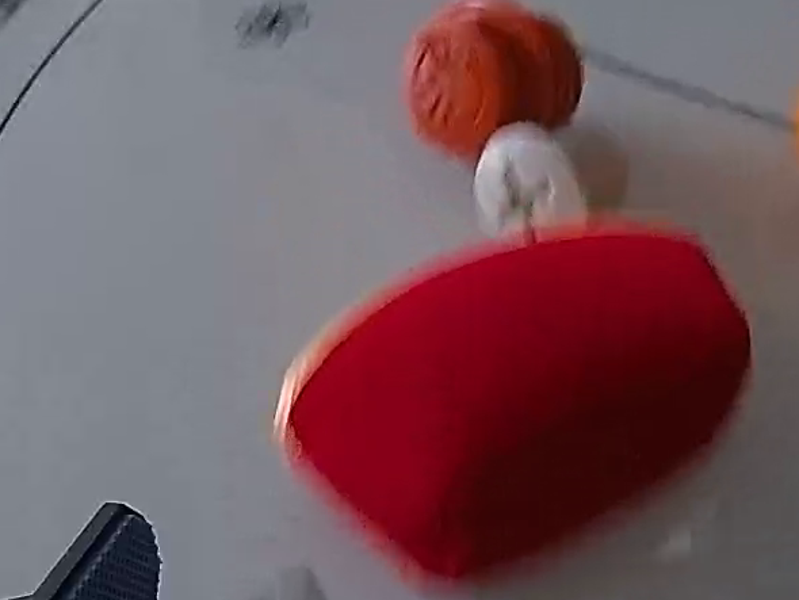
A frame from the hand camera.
- Judging by the image, how wide do you think the red cushion seen at (517, 400) is? Answer in a sentence.
- Side to side, the width of the red cushion seen at (517, 400) is about 2.1 inches.
- What's the span of the red cushion seen at (517, 400) along its longest direction? Answer in a sentence.
- The object referred to as the red cushion seen at (517, 400) is roughly 3.1 inches long.
- Check which of the red cushion seen at (517, 400) and the table seen at (172, 197) is farther from the camera. Answer in a sentence.
- As for the red cushion seen at (517, 400) and the table seen at (172, 197), the farther away is the table.
